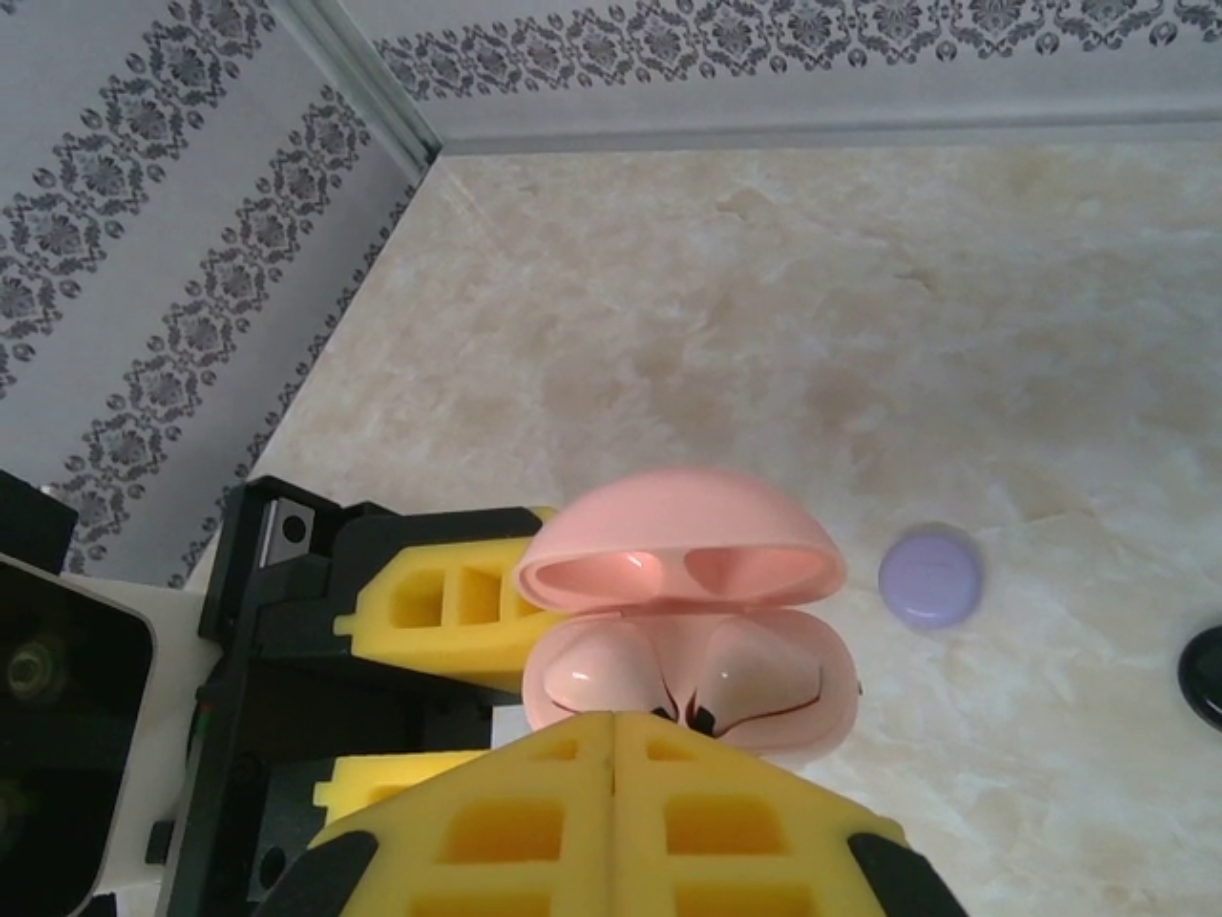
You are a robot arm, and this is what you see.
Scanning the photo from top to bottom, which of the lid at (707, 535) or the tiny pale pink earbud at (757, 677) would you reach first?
the lid
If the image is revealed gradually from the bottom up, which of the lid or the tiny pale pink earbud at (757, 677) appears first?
the tiny pale pink earbud
